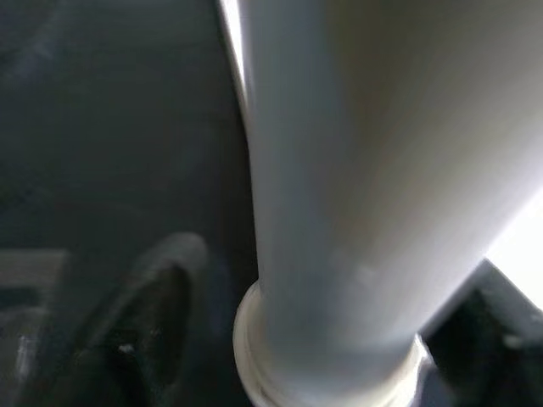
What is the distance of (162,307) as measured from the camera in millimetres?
72

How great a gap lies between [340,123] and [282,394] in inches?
2.58

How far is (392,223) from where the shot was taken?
7.6 centimetres

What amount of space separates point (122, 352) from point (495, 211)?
7.9 centimetres

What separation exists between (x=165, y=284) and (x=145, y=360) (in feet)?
0.052

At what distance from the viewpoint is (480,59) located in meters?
0.060

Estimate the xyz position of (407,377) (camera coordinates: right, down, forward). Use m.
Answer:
(0.028, 0.037, 0.071)

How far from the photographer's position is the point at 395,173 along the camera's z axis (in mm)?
72

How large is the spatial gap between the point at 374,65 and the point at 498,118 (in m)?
0.026

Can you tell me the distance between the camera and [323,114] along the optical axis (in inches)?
2.95

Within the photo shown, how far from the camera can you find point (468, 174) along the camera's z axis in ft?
0.231

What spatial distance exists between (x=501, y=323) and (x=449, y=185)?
0.093 feet

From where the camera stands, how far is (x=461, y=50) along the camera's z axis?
0.198 ft

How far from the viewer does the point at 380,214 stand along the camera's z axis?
0.252 ft

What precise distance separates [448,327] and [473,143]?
0.037 metres

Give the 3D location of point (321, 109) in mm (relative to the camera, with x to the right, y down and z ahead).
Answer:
(11, -20, 75)

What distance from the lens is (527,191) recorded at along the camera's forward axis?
81mm

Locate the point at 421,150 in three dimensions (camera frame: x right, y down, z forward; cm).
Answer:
(3.0, -1.0, 7.0)

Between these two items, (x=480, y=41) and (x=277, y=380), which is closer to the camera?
(x=480, y=41)
